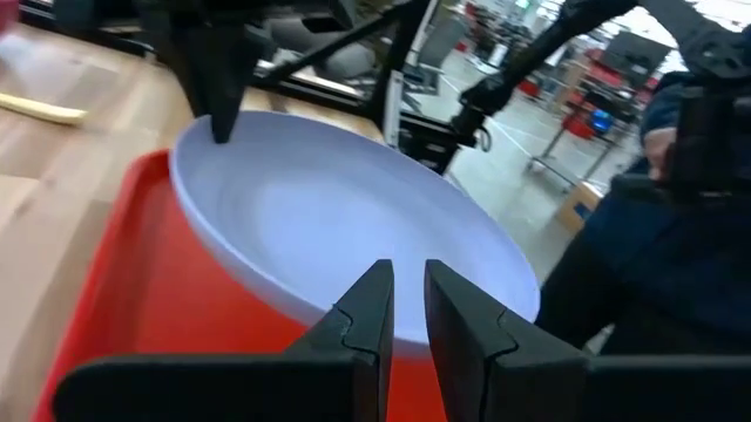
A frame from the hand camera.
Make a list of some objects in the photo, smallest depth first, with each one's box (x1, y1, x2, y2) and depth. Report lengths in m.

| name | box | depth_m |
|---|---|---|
| red tray | [33, 151, 445, 422] | 0.297 |
| cardboard box | [556, 182, 604, 233] | 2.907 |
| black computer monitor | [600, 32, 671, 89] | 3.279 |
| gray office chair | [346, 15, 469, 113] | 3.418 |

